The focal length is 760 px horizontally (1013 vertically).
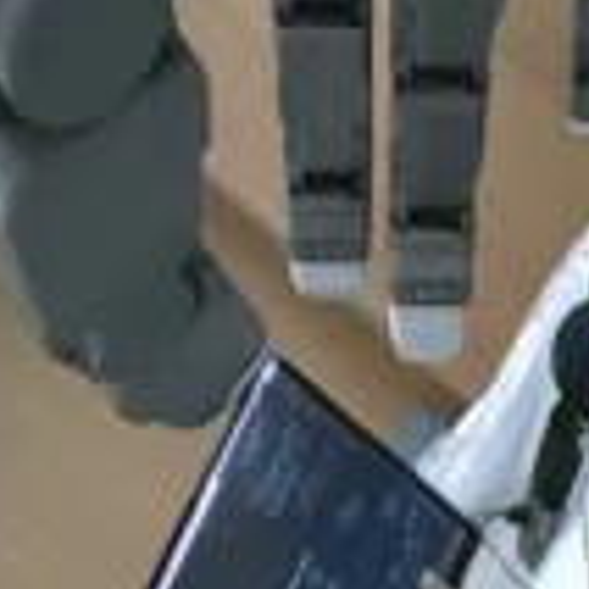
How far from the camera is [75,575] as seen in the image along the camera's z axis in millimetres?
2672

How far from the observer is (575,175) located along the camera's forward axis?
2.471m

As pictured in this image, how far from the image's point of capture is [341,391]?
271.6 centimetres

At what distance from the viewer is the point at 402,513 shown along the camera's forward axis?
3.018 feet

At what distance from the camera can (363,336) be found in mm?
2735

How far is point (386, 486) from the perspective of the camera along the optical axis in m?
0.930

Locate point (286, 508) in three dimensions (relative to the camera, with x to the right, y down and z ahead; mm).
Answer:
(-8, 201, 955)

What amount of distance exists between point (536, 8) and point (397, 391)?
1.275 metres

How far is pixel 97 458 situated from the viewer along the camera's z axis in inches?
107.47

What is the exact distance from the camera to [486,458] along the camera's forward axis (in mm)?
972

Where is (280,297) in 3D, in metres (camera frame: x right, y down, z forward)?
(-0.041, 0.009, 2.777)

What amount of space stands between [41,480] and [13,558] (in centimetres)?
20.7

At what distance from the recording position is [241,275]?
2.796m

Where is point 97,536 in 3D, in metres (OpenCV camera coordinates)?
(-0.654, 0.618, 2.689)

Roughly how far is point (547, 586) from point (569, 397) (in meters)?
0.181

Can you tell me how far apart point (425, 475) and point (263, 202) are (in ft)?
5.449

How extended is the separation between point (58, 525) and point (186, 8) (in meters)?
1.386
